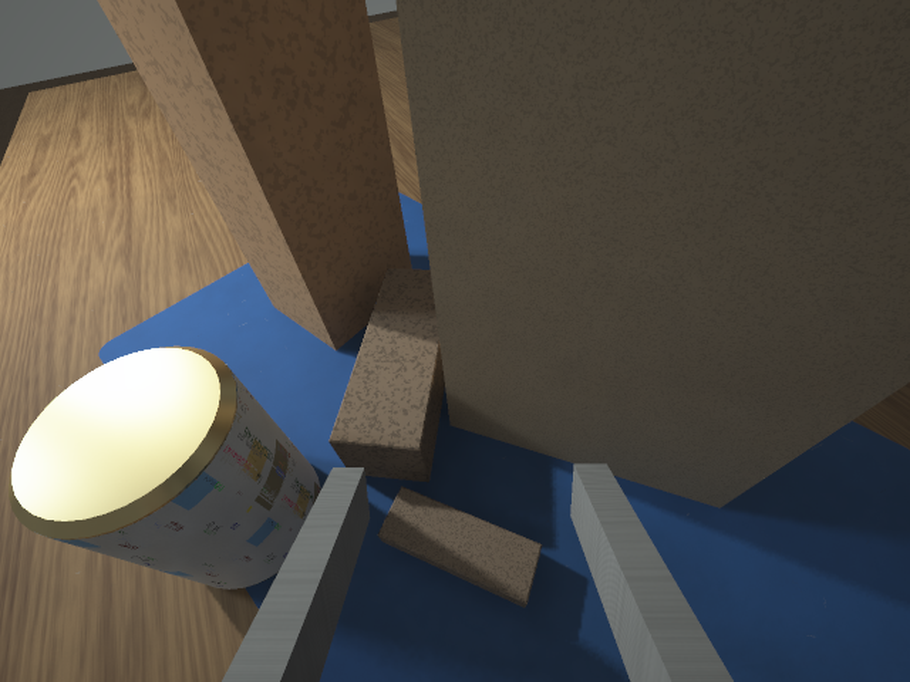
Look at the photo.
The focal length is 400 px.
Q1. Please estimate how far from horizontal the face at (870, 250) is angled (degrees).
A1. 90 deg

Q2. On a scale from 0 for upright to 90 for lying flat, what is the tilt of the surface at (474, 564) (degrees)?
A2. 90 deg

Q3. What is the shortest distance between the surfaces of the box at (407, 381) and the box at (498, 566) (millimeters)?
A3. 8 mm

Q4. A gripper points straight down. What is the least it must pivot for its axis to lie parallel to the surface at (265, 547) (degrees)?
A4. 0 deg

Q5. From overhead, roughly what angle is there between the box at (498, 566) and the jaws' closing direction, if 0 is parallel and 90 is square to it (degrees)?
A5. 23 deg

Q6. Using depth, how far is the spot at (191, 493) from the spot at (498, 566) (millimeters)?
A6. 135 mm

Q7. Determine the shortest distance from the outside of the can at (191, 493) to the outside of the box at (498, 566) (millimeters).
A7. 37 mm

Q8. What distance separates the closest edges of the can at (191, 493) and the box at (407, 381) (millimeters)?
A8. 17 mm

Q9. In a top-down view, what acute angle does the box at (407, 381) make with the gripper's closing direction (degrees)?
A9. 83 deg

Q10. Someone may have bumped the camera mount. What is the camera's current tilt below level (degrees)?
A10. 51 deg

